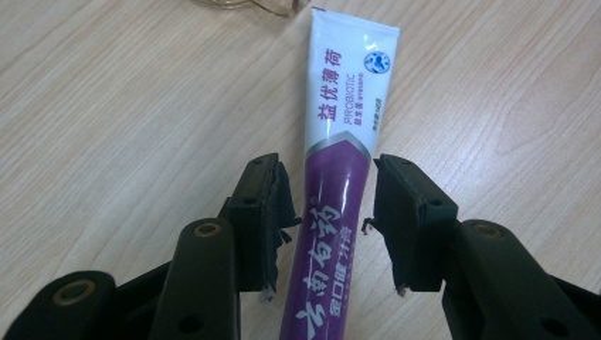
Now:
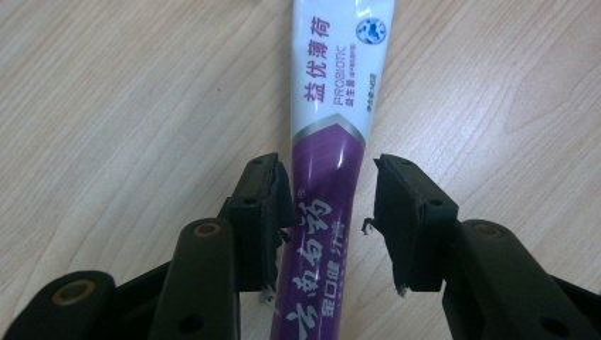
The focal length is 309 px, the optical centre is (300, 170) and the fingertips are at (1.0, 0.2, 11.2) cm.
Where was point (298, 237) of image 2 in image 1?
[309, 240]
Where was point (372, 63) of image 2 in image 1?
[377, 89]
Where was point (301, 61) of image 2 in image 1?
[315, 85]
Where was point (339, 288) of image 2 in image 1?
[345, 290]
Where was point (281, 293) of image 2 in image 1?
[291, 293]
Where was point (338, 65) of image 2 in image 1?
[347, 90]
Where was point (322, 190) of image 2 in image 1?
[332, 198]
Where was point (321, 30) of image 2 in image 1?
[333, 60]
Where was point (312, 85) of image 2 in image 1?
[325, 106]
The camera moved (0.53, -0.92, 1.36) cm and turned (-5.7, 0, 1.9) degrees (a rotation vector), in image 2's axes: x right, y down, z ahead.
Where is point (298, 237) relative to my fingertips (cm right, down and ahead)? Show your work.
Match in image 1: (309, 240)
Lens distortion: small
Corrected for the turn = (309, 240) rotated by (5.7, 0, -1.9) degrees = (311, 208)
Disparity in y = 208 - 237 = -29 px
Pixels from centre = 208 - 170 = 38 px
Depth = (focal length * move down - pixels from centre * move ahead) / disparity = (309 * (-0.92) - 38 * 1.36) / (-29) = (-284.28 - 51.68) / (-29) = -335.96 / (-29) = 11.6 cm
Right of the camera = (x - centre x) * depth / focal length = (298 - 300) * 11.6 / 309 = -0.1 cm
Down from the camera = (y - centre y) * depth / focal length = (237 - 170) * 11.6 / 309 = 2.5 cm
From the fingertips = (right, down, depth) - fingertips = (-0.1, 2.5, 11.6) - (1.0, 0.2, 11.2) = (-1.1, 2.3, 0.4) cm
Would the fingertips close on that exact spot? no
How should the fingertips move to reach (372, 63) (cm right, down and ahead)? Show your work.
Match in image 1: (377, 89)
Lens distortion: small
Corrected for the turn = (377, 89) rotated by (5.7, 0, -1.9) degrees = (376, 53)
Disparity in y = 53 - 63 = -10 px
Pixels from centre = 53 - 170 = -117 px
Depth = (focal length * move down - pixels from centre * move ahead) / disparity = (309 * (-0.92) - (-117) * 1.36) / (-10) = (-284.28 - (-159.12)) / (-10) = -125.16 / (-10) = 12.5 cm
Right of the camera = (x - centre x) * depth / focal length = (372 - 300) * 12.5 / 309 = 2.9 cm
Down from the camera = (y - centre y) * depth / focal length = (63 - 170) * 12.5 / 309 = -4.3 cm
From the fingertips = (right, down, depth) - fingertips = (2.9, -4.3, 12.5) - (1.0, 0.2, 11.2) = (1.9, -4.5, 1.3) cm
Would the fingertips close on that exact spot? no
